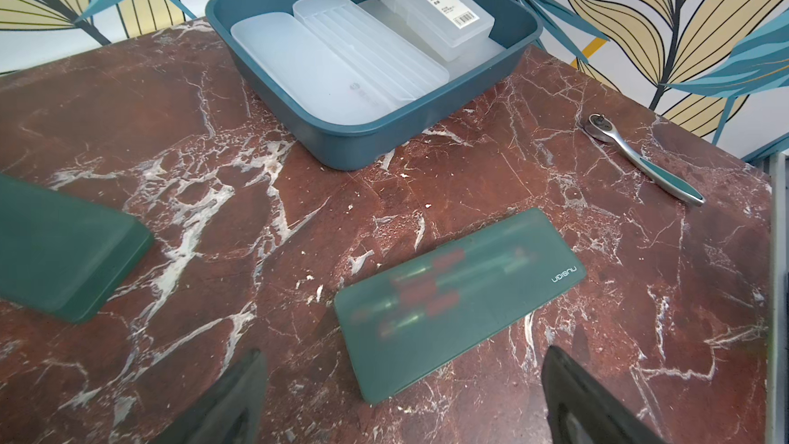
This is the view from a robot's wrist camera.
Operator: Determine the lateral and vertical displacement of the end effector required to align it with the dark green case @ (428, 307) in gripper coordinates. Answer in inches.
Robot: right by 0.7 / down by 3.3
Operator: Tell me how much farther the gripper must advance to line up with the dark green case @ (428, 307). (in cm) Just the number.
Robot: 9.5
